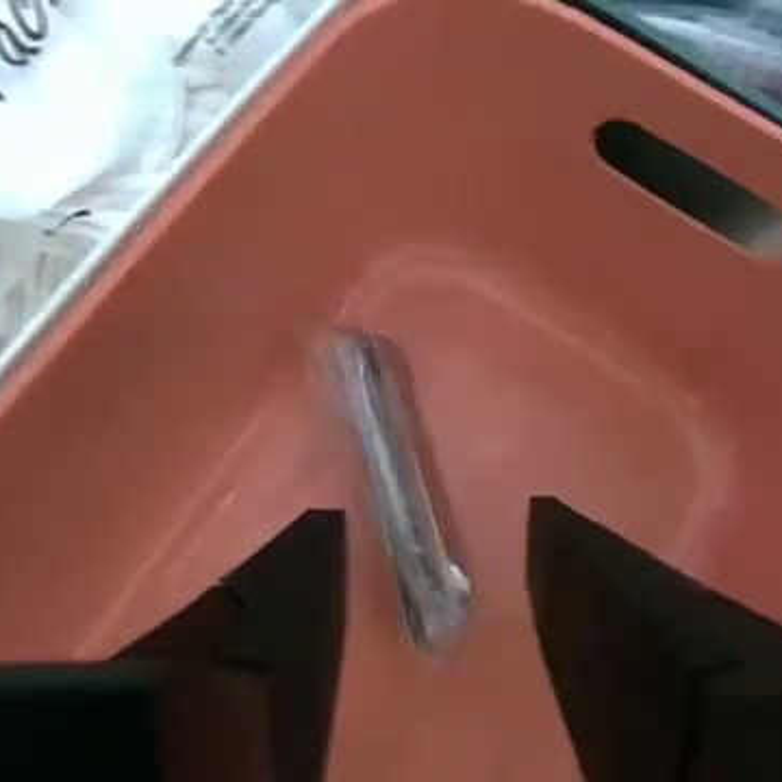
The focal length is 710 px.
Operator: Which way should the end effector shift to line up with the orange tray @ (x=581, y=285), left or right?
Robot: right
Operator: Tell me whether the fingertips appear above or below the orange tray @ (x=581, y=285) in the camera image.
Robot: below
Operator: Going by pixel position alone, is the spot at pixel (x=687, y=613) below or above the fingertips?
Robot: below
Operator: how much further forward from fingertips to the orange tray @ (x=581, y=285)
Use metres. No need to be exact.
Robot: 0.09
